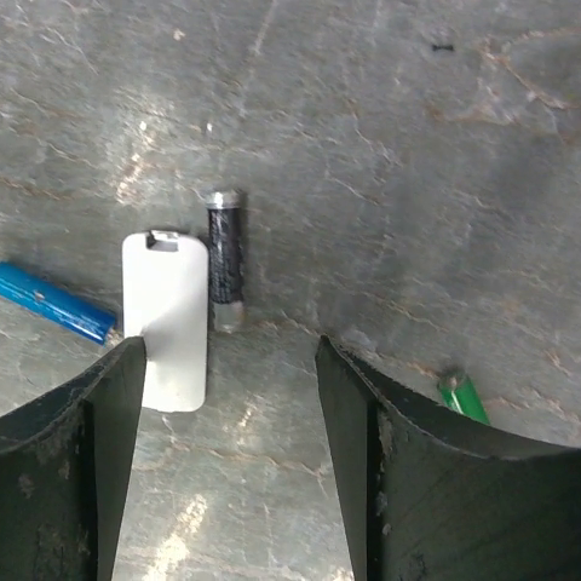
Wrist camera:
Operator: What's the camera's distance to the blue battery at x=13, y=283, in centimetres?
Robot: 14.8
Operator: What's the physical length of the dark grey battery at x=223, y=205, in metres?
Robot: 0.044
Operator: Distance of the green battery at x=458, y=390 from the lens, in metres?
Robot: 0.150
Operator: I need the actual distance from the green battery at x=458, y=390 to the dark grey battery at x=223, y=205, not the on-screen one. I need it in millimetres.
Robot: 94
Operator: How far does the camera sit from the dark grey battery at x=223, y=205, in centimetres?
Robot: 14.0
